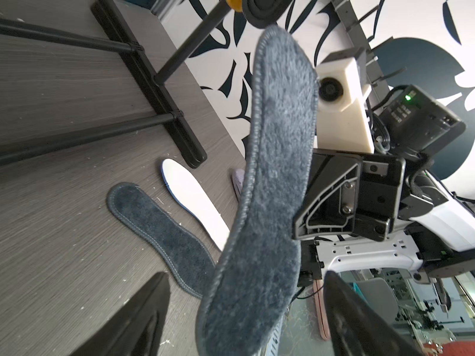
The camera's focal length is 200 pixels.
Question: What's the sideways correction so the jaws line up with the fuzzy dark grey insole seen at (134, 208), in centimeters? A rough figure will do.
Answer: left by 17cm

Question: How far do the fingertips need to slide left or right to match up with the white insole seen at (187, 192), in centimeters? A rough figure will do.
Answer: left by 11cm

Question: I need the approach-axis distance from the fingertips to the white insole seen at (187, 192). Answer in centimeters. A rough figure will do.
Answer: 29cm

Question: How far ahead of your fingertips is the fuzzy dark grey insole seen at (134, 208), counting only the way the gripper faces, in centimeters? A rough figure will do.
Answer: 19cm

